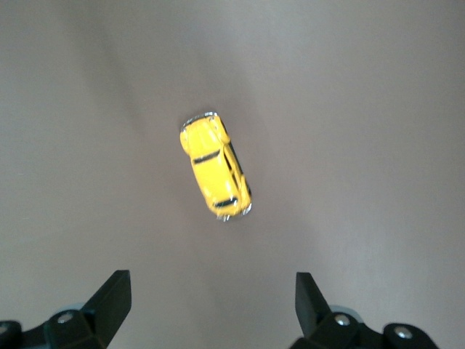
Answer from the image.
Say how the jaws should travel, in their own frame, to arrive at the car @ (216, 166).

0.2 in left, 2.2 in up, 4.5 in forward

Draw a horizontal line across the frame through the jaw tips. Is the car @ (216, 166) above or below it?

above

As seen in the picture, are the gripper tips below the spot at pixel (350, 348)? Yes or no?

no

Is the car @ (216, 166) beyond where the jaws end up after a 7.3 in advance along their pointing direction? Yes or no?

no

